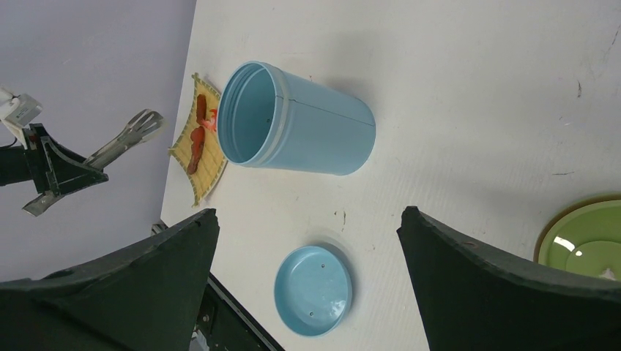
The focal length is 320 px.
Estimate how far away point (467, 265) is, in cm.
8.6
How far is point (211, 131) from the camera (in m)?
0.673
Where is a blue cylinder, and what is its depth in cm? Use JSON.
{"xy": [294, 126], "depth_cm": 29.1}
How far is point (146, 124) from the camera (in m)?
0.584
